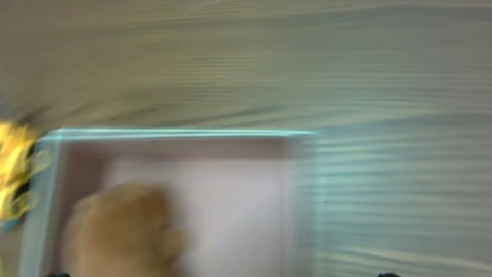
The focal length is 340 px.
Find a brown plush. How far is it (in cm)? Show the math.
Location: (122, 243)
Endpoints: (63, 268), (182, 240)
Apparent span = sqrt((182 - 63)^2 + (268 - 240)^2) = 122 px
Actual span ≈ 10.1 cm
Distance = focal length * actual span / apparent span = 340 * 10.1 / 122 = 28.1 cm
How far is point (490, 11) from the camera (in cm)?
28.5
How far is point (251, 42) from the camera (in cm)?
33.0
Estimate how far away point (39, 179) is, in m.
0.345
